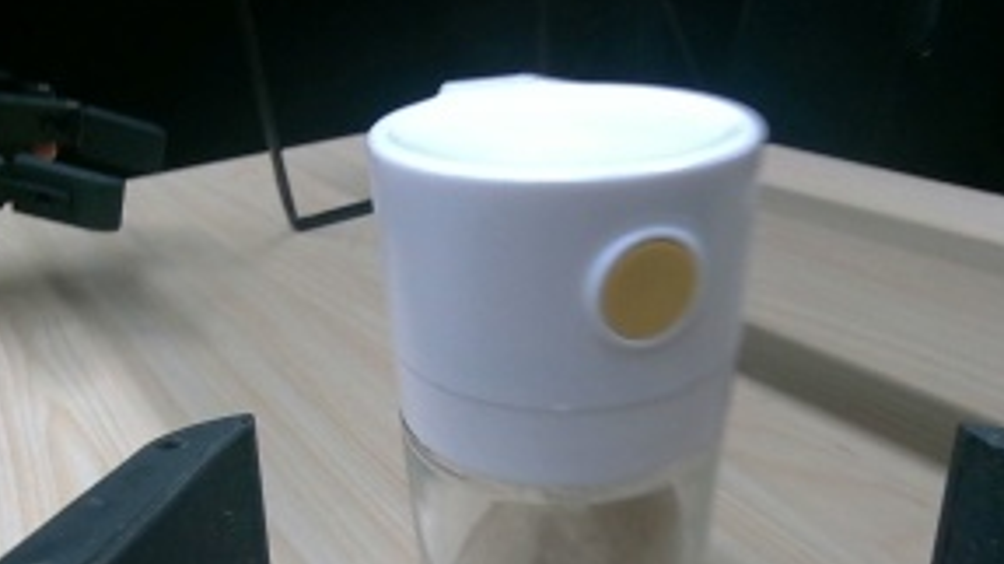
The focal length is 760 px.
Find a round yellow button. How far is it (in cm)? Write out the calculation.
Pixel: (648, 285)
Endpoints: (648, 239), (648, 338)
Size in pixels = 338 - 239 = 99 px
Real size ≈ 2.0 cm
Distance = focal length × real size / size in pixels = 760 × 2.0 / 99 = 15.4 cm
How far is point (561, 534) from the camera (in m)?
0.17
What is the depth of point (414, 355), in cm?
16.9
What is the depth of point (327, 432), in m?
0.35
